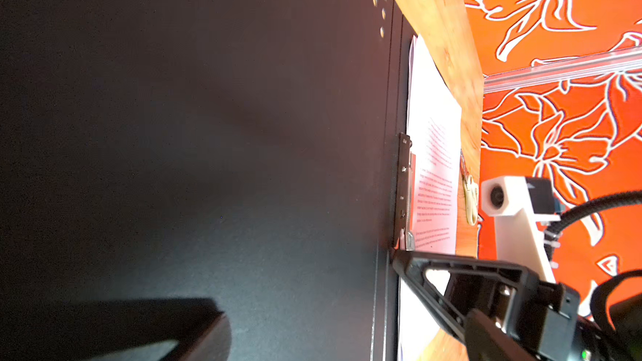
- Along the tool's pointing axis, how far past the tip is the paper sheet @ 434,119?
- 0.240 meters.
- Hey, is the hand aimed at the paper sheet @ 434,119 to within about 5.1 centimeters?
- No.
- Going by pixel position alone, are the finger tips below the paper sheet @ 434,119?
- Yes.
